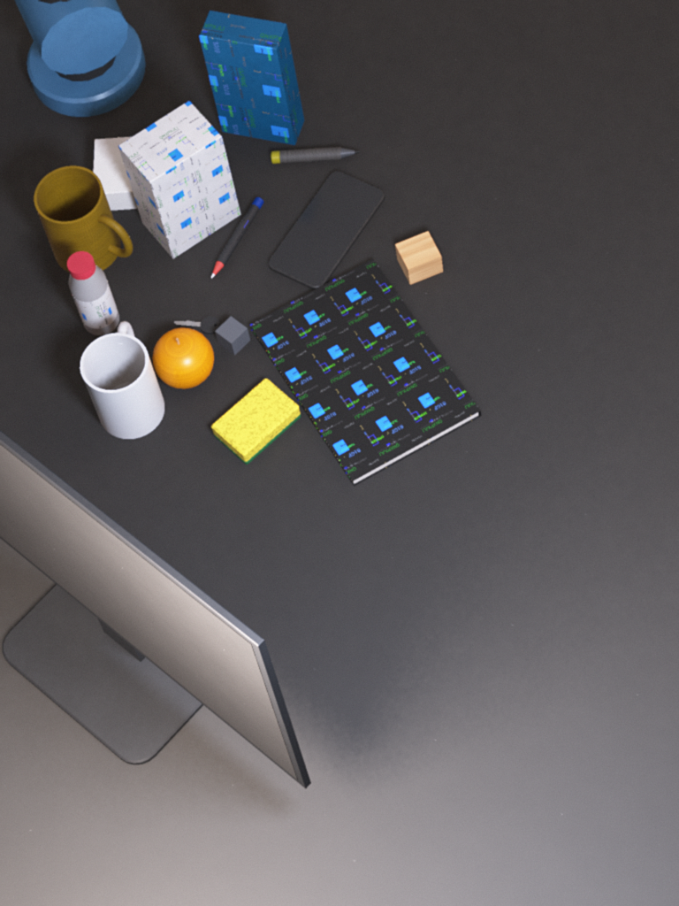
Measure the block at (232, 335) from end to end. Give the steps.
True span ≈ 3.5 cm
Edges: (221, 324), (243, 346)
Apparent span = √((243 − 221)² + (346 − 324)²) = 31 px
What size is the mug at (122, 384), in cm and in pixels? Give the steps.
True span ≈ 12.4 cm
Edges: (103, 336), (143, 435)
Apparent span = √((143 − 103)² + (435 − 336)²) = 107 px
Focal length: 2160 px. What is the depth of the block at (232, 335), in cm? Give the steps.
Distance = focal length × true span ÷ apparent span = 2160 × 3.5 ÷ 31 = 243.9 cm
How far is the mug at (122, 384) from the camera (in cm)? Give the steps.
Distance = focal length × true span ÷ apparent span = 2160 × 12.4 ÷ 107 = 250.3 cm
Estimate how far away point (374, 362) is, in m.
2.44
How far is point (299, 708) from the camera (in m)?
2.26
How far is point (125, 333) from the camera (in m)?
2.40
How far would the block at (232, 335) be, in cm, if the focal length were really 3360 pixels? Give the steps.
Distance = focal length × true span ÷ apparent span = 3360 × 3.5 ÷ 31 = 379.4 cm
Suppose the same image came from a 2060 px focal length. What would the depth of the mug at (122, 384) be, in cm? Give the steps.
Distance = focal length × true span ÷ apparent span = 2060 × 12.4 ÷ 107 = 238.7 cm
